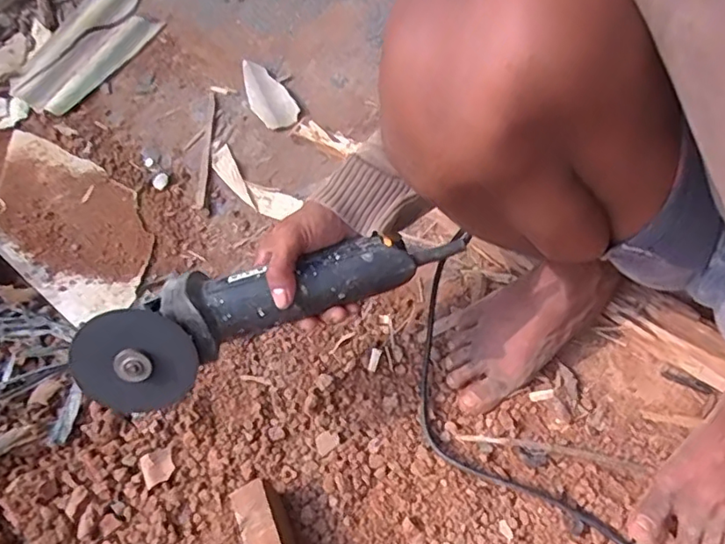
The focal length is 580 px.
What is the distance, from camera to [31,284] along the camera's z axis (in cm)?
75.2

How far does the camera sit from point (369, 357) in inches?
25.47

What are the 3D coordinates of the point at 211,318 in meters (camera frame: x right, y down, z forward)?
(-0.125, 0.039, 0.479)

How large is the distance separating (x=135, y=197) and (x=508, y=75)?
700mm

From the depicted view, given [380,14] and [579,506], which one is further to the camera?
[380,14]

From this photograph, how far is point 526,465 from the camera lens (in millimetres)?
573

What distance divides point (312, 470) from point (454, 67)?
1.522ft

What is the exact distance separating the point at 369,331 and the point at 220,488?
0.229 m

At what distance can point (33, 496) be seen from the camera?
594 mm

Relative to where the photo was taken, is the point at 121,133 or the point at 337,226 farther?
the point at 121,133

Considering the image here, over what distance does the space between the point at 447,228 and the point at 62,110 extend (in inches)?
25.19

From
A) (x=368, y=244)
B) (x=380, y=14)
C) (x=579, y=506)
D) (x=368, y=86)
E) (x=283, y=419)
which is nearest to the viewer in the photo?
(x=368, y=244)

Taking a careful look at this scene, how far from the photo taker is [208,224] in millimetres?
781

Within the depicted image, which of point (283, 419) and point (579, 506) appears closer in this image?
point (579, 506)

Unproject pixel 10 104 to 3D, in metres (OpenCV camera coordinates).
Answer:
(-0.563, -0.268, 0.922)

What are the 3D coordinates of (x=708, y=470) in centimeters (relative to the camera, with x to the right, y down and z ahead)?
(30.6, 17.6, 51.5)

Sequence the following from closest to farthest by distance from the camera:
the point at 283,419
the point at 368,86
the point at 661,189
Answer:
the point at 661,189
the point at 283,419
the point at 368,86

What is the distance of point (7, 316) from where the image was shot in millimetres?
708

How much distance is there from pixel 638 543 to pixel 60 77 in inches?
40.32

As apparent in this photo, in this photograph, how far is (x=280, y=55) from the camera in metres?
0.918

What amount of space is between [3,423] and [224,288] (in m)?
0.355

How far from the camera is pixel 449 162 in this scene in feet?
0.845

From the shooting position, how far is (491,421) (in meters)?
0.597
